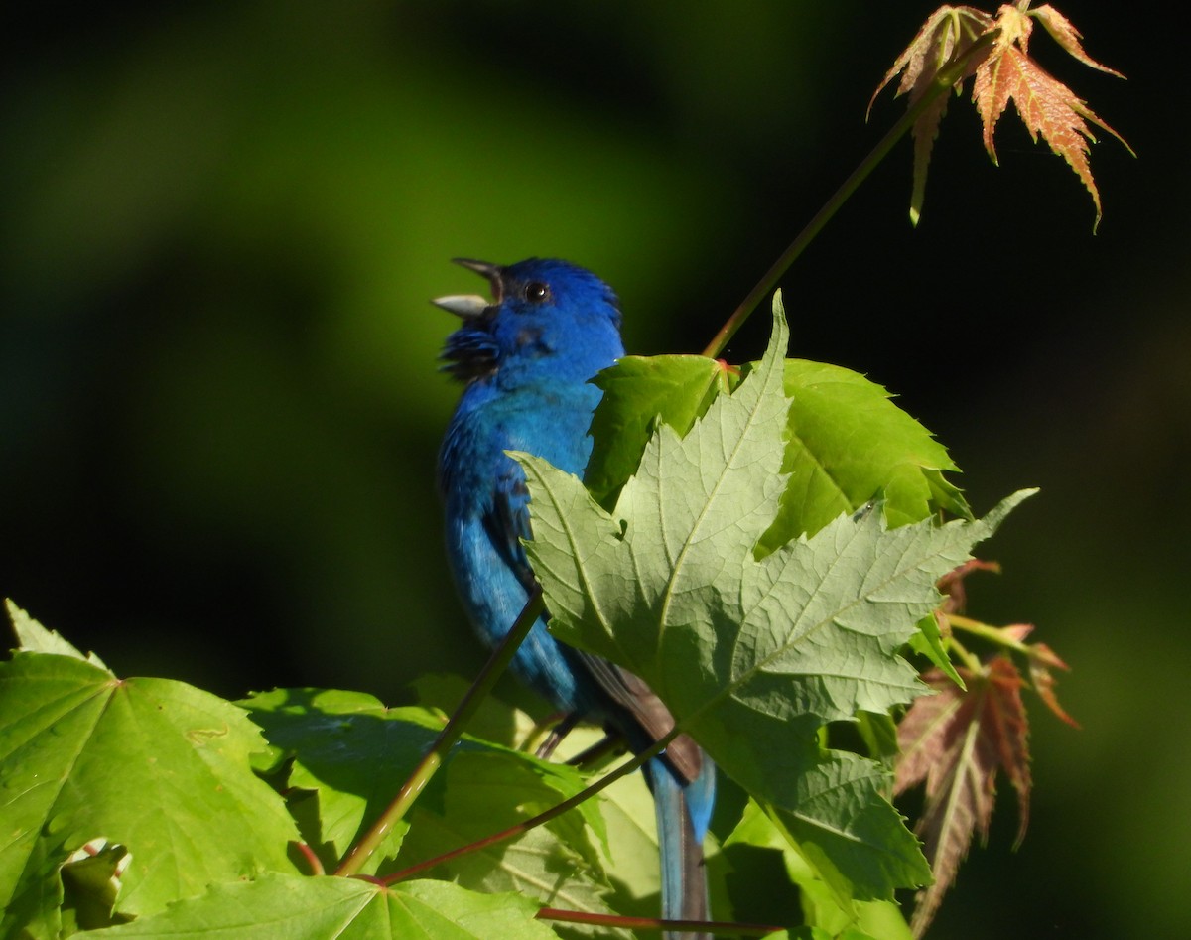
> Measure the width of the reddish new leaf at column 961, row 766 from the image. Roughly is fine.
approx. 3 cm
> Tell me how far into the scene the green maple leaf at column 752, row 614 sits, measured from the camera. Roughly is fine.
approx. 32 cm
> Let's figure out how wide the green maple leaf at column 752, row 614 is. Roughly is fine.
approx. 8 cm
